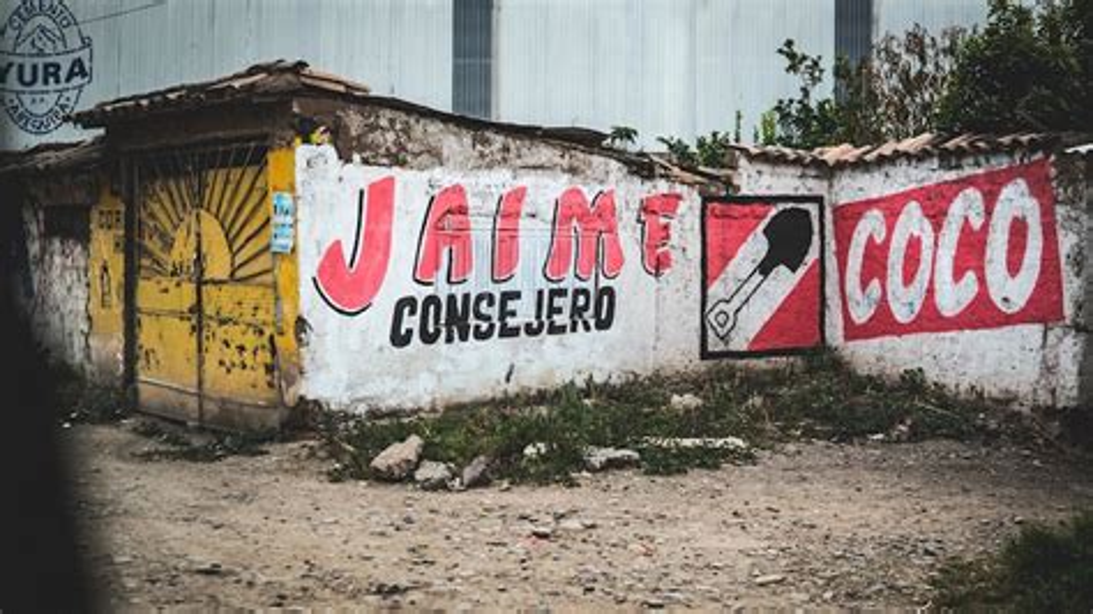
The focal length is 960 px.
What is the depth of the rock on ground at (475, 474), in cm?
656.1
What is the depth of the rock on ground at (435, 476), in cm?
663.9
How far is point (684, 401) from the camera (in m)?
9.004
